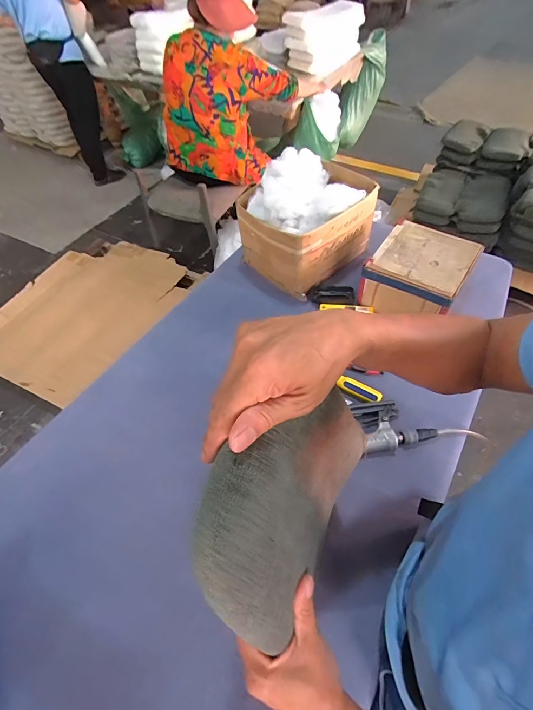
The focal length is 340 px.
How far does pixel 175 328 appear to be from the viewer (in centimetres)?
87.5

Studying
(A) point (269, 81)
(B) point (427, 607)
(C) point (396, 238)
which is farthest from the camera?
(A) point (269, 81)

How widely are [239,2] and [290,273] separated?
1552 millimetres

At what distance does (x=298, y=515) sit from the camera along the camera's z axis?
0.278 m

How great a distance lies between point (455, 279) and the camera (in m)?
0.768

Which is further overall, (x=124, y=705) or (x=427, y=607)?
(x=124, y=705)

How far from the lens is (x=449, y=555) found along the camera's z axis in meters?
0.351

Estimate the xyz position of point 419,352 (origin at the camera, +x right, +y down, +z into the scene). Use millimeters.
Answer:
(141, -2, 316)

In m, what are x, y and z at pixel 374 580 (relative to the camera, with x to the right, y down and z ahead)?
(0.181, 0.380, 0.574)

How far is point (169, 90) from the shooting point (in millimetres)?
1805

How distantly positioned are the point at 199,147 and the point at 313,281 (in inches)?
51.75

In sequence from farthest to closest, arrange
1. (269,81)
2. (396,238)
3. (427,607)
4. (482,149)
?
1. (482,149)
2. (269,81)
3. (396,238)
4. (427,607)

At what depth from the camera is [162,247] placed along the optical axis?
235.5 cm

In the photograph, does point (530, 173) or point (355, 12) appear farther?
point (355, 12)

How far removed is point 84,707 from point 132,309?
66.33 inches

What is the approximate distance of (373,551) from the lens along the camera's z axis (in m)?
0.598

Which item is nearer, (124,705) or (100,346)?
(124,705)

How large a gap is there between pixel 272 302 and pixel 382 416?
1.359ft

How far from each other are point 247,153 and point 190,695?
205.0 cm

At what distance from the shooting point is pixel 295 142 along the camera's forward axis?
7.418 feet

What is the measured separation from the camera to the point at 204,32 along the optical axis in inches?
60.75

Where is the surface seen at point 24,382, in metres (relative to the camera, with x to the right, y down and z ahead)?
(-1.132, 0.131, 1.609)

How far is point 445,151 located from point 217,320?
1942 millimetres
